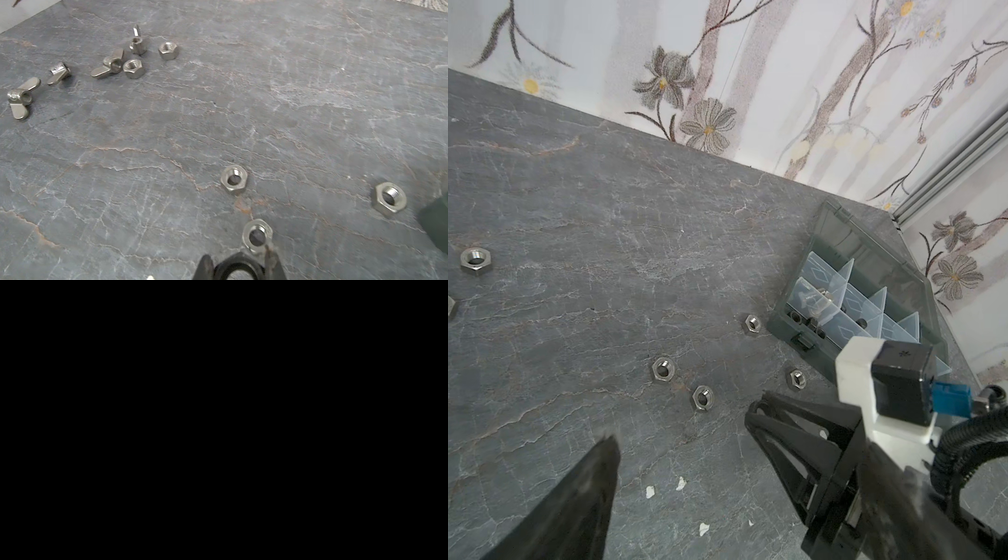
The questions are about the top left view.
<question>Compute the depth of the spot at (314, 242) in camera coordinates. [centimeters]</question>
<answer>18.8 cm</answer>
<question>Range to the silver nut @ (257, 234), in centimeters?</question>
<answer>19.5 cm</answer>
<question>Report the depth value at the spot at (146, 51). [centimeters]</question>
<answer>34.9 cm</answer>
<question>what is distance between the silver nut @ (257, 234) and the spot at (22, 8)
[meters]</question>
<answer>0.569 m</answer>
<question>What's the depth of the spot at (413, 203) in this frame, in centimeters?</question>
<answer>19.5 cm</answer>
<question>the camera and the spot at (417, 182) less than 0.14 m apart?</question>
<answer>no</answer>
